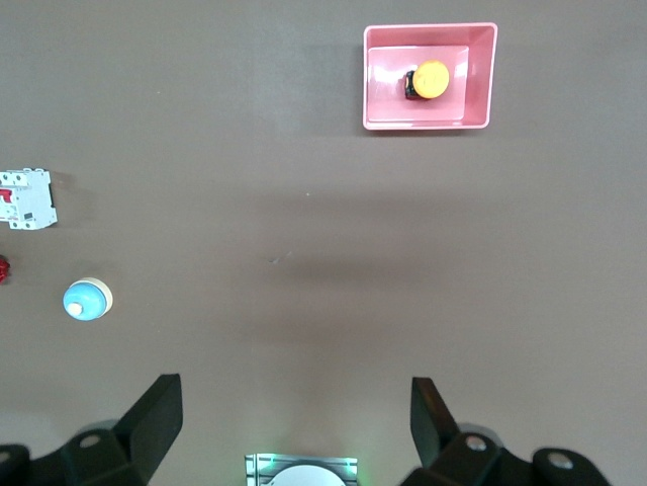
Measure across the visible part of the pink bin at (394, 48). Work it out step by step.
True span ≈ 15.3 cm
Opposite edges: (364, 76), (491, 76)
Span in pixels = 491 - 364 = 127 px
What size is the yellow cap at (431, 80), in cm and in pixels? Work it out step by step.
True span ≈ 3.9 cm
Opposite edges: (431, 60), (431, 97)
Span in pixels = 97 - 60 = 37 px
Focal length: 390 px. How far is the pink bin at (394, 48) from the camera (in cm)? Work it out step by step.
Depth = focal length · true span / span in pixels = 390 · 15.3 / 127 = 47.0 cm
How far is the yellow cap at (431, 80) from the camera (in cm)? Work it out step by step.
Depth = focal length · true span / span in pixels = 390 · 3.9 / 37 = 41.1 cm
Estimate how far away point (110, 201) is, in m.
0.558
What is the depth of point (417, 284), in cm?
57.7
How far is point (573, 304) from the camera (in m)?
0.578
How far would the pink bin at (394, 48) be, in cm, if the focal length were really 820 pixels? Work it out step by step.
Depth = focal length · true span / span in pixels = 820 · 15.3 / 127 = 98.8 cm
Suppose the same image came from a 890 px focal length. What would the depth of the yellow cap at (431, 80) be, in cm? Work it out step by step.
Depth = focal length · true span / span in pixels = 890 · 3.9 / 37 = 93.8 cm
